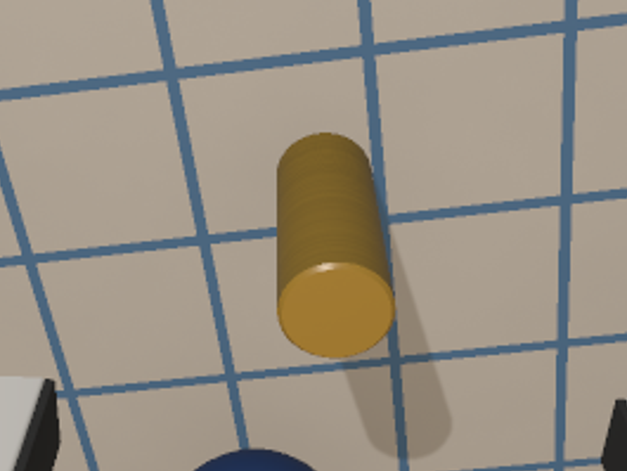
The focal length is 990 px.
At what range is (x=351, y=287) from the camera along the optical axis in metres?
0.20

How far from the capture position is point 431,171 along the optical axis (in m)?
0.26

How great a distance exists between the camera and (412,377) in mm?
293

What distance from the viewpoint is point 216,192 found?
25.7 cm

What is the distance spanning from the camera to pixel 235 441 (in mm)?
304

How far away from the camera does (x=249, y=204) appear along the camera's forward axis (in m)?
0.26

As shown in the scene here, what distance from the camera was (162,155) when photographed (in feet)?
0.82
